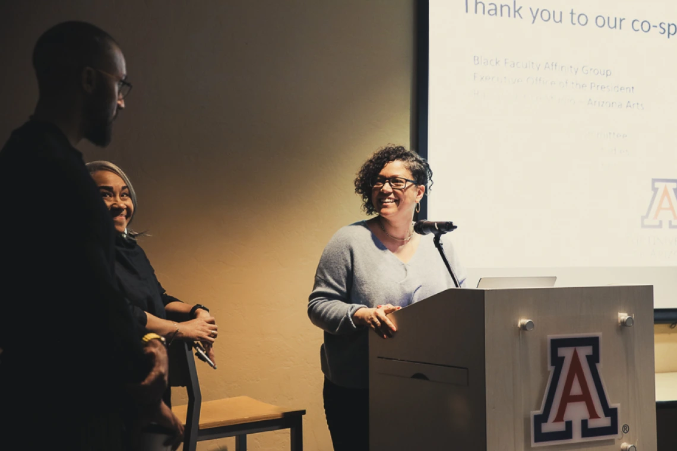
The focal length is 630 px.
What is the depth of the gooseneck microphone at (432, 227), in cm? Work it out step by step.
Opposite edges: (413, 227), (456, 227)
Physical span parallel to the image plane ≈ 13.2 cm
Apparent span = 456 - 413 = 43 px
Depth = focal length × physical span / apparent span = 630 × 13.2 / 43 = 193.4 cm
